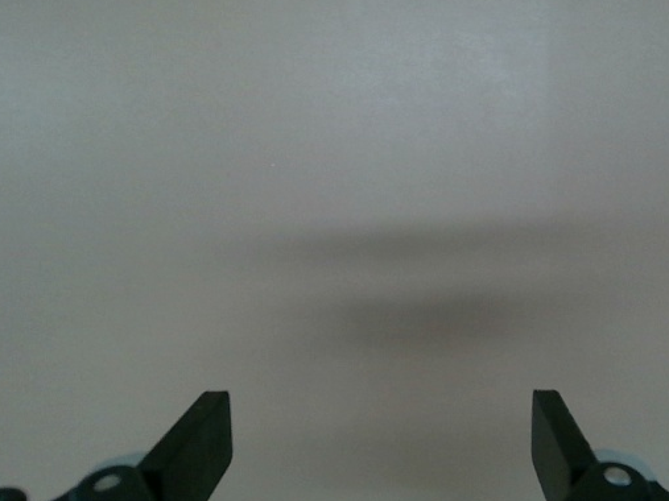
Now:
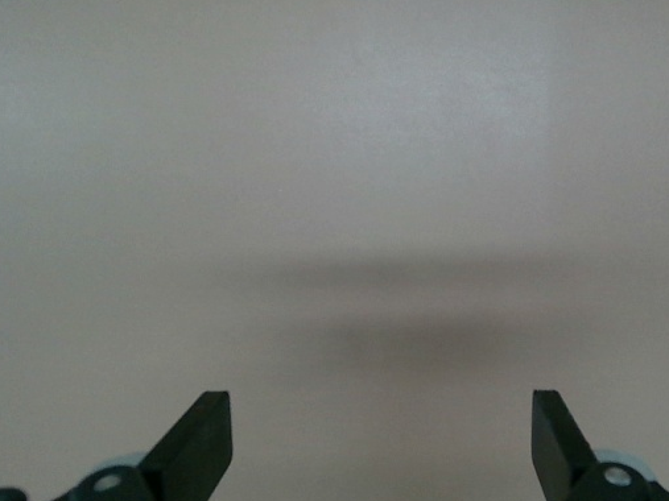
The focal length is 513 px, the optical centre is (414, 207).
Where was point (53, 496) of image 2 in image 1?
on the gripper
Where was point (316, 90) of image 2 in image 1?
[304, 59]
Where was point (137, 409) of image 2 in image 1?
[143, 389]
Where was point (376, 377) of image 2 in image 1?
[379, 352]
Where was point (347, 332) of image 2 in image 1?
[348, 308]
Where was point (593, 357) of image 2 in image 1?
[599, 326]
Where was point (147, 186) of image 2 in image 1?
[138, 166]
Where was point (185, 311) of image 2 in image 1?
[184, 291]
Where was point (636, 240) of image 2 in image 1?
[643, 204]
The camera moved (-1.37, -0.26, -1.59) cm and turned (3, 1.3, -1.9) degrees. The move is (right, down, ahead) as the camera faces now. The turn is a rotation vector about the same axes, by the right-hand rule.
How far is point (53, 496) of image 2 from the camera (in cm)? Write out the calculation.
Same point in image 1: it moves with the camera, so can't triangulate
Depth by eye ≈ 55.2 cm
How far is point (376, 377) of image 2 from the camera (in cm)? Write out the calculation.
Same point in image 1: (379, 352)
Lens distortion: small
Corrected for the turn = (379, 352) rotated by (-3, -1.3, 1.9) degrees = (361, 380)
Shift in x = 361 - 376 = -15 px
Pixels from centre = 361 - 414 = -53 px
Depth = (focal length · move right - pixels from centre · move ahead) / shift = (513 · (-1.37) - (-53) · (-1.59)) / (-15) = (-702.81 - 84.27) / (-15) = -787.08 / (-15) = 52.5 cm
